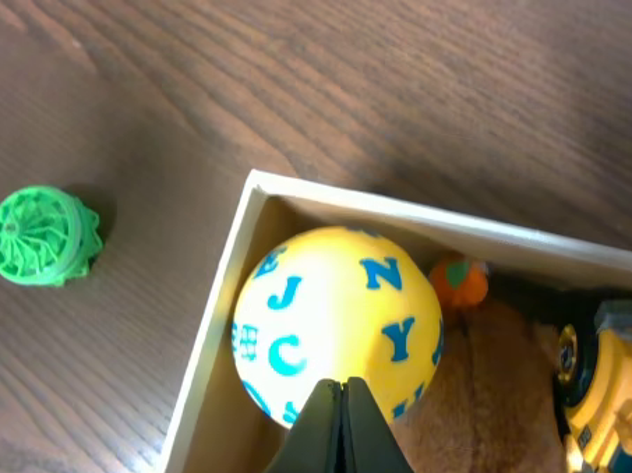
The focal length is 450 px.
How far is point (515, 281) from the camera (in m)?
0.195
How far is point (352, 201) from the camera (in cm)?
13.3
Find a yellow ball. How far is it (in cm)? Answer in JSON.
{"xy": [338, 320], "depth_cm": 11.7}
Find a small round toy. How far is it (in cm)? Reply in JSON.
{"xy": [43, 243], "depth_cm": 22.3}
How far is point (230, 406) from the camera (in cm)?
15.6
